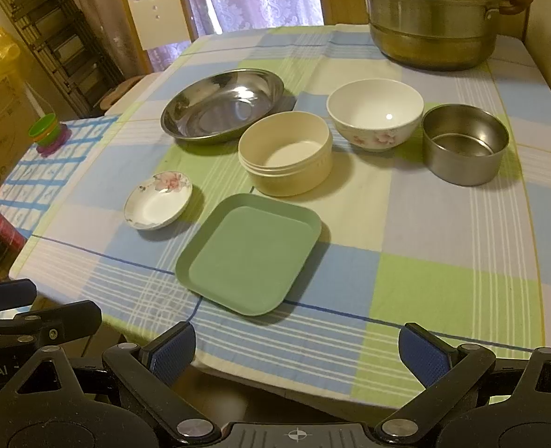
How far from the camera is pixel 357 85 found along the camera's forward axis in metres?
0.459

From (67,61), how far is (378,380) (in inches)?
100.56

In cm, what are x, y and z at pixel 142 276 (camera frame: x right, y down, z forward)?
(-16.3, 6.2, 40.4)

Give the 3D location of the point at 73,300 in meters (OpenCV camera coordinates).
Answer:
(-0.272, 0.098, 0.405)

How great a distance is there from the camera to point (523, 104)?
456 mm

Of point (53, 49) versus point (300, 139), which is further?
point (53, 49)

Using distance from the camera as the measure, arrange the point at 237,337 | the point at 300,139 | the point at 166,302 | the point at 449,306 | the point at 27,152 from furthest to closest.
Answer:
the point at 27,152 → the point at 300,139 → the point at 166,302 → the point at 237,337 → the point at 449,306

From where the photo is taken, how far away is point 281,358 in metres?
0.303

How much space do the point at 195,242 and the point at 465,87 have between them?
50.3 centimetres

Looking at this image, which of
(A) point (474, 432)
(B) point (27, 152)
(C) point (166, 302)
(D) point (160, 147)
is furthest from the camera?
(B) point (27, 152)

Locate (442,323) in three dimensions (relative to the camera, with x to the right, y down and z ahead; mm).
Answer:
(153, 90, 285)

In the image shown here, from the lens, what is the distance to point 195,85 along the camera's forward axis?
0.626 m

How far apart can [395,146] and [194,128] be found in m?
0.338

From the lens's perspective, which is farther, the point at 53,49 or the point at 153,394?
the point at 53,49

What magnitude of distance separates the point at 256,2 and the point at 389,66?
1.352 m

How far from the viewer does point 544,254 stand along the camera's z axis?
29.6cm

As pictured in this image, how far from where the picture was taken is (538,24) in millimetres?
503

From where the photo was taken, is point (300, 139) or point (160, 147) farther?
point (160, 147)

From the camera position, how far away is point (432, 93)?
0.511 m

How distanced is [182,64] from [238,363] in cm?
75.3

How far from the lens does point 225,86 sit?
62.5 centimetres

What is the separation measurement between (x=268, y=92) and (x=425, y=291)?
1.406 ft

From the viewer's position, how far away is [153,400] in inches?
2.52
